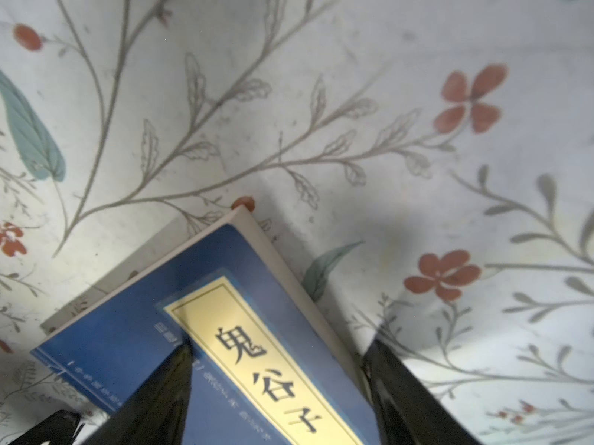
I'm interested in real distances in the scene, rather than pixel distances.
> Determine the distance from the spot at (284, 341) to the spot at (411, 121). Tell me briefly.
Roughly 7.1cm.
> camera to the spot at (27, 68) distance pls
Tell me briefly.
Somewhere near 6.8cm.
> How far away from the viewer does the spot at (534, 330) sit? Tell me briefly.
That's 8.5cm.
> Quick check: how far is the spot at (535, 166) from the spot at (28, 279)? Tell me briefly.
They're about 18.7cm apart.
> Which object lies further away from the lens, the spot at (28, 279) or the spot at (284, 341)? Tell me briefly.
It's the spot at (28, 279).
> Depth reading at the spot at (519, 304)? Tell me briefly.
The spot at (519, 304) sits about 8.2cm away.
